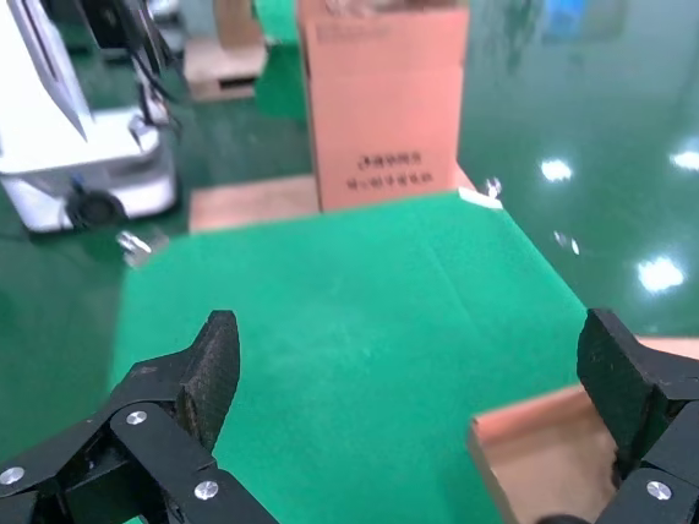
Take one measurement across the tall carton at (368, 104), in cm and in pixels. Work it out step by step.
Physical size ≈ 39.7 cm
Edge pixels: (307, 105), (462, 103)
Size in the image = √((462 - 307)² + (105 - 103)²) = 155 px
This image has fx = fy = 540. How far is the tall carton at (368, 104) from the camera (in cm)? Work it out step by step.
Distance from the camera = focal length × physical size / size in the image = 540 × 39.7 / 155 = 138.3 cm
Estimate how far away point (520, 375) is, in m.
0.606
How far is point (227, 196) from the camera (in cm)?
212.7
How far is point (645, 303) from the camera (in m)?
1.544
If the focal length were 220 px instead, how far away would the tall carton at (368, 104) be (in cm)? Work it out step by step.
Distance from the camera = focal length × physical size / size in the image = 220 × 39.7 / 155 = 56.3 cm
